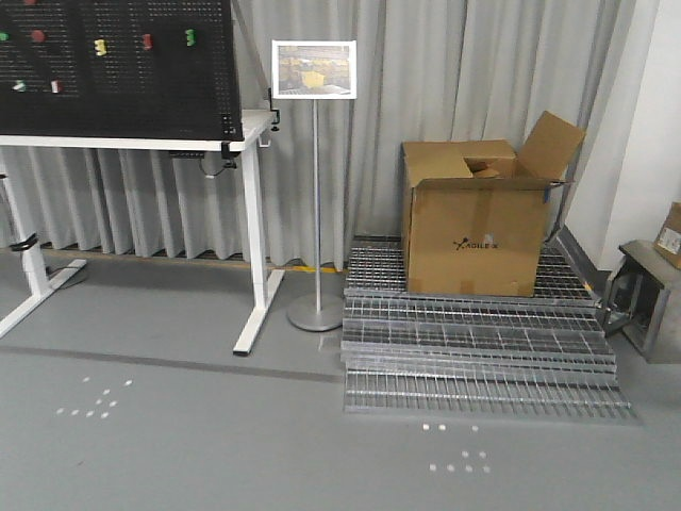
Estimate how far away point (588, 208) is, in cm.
262.6
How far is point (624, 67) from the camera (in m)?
2.191
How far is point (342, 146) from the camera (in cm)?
243.9
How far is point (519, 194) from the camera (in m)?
1.913
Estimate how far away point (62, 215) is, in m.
2.836
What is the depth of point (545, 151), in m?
2.051
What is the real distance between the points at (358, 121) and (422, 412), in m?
1.330
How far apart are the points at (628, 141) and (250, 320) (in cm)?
180.3
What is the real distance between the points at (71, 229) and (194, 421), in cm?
161.7
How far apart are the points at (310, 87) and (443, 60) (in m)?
0.765
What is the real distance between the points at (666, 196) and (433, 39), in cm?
123.0
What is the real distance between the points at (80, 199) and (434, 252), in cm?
195.2
